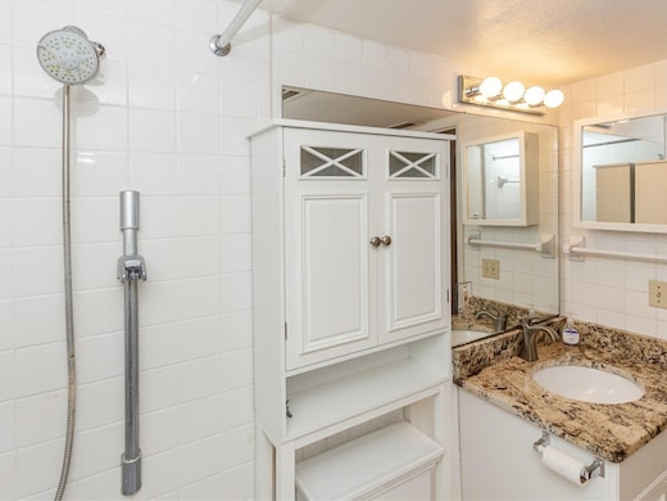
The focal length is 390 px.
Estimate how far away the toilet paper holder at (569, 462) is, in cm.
110.1
